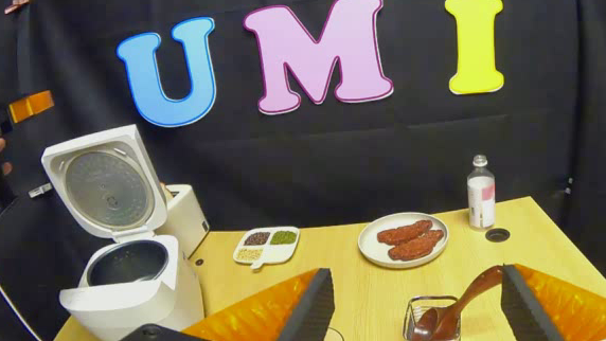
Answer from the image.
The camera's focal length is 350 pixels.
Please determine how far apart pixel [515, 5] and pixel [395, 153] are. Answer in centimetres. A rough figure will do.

59 centimetres.

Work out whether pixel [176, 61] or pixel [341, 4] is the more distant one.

Pixel [176, 61].

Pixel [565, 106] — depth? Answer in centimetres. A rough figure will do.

79 centimetres.

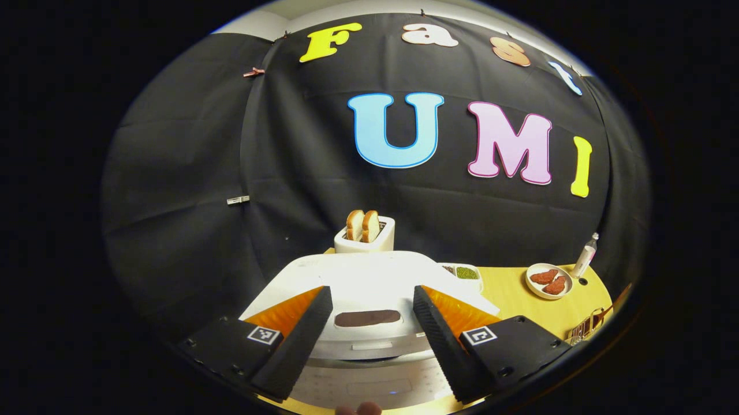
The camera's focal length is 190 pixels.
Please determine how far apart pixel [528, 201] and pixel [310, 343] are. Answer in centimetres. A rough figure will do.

73 centimetres.

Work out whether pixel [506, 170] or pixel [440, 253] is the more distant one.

Pixel [440, 253].

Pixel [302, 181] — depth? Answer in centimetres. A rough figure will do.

68 centimetres.

